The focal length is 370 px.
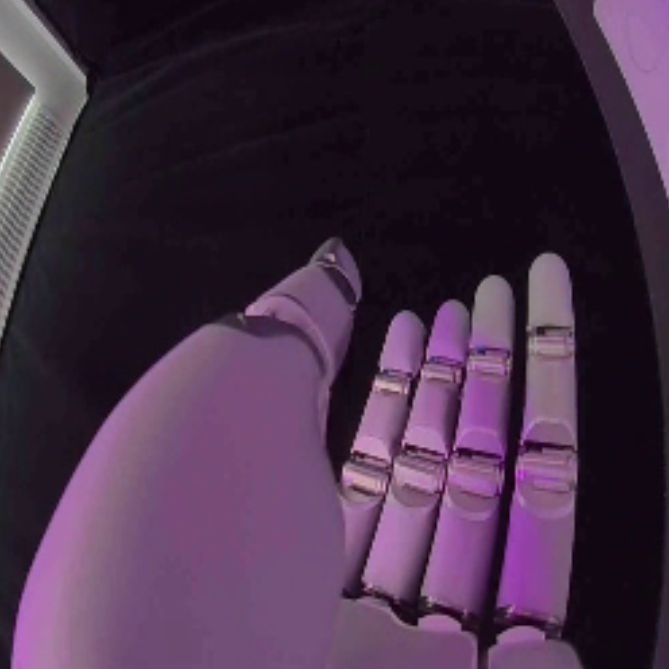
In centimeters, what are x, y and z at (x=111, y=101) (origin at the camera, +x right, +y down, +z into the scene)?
(-83.3, -75.8, 116.2)

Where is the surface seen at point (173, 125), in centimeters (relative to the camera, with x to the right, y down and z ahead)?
(-46.7, -52.0, 98.2)

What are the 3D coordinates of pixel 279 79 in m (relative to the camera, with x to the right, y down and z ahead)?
(-0.136, -0.563, 0.918)

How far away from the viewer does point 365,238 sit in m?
0.705

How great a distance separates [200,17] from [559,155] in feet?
4.131

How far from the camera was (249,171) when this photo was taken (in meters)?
0.835

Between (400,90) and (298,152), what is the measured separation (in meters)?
0.272

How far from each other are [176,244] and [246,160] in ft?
0.776

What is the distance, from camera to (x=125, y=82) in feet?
3.868

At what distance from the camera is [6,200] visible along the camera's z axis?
3.260ft

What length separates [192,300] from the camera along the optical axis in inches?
29.97

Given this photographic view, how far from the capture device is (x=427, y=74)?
805 mm

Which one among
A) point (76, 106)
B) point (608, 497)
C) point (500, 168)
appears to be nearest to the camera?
point (608, 497)

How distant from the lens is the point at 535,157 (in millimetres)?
672

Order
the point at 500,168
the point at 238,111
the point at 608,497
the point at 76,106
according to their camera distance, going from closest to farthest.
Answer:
the point at 608,497, the point at 500,168, the point at 238,111, the point at 76,106

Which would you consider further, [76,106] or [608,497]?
[76,106]

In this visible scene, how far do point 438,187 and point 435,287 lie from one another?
0.587ft

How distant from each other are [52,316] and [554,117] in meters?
1.373

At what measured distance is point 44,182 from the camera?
3.661 ft

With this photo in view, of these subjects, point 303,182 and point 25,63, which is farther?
point 25,63

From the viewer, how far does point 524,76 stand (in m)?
0.742

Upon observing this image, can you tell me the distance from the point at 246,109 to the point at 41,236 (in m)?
0.846

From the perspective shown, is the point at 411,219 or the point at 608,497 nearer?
the point at 608,497
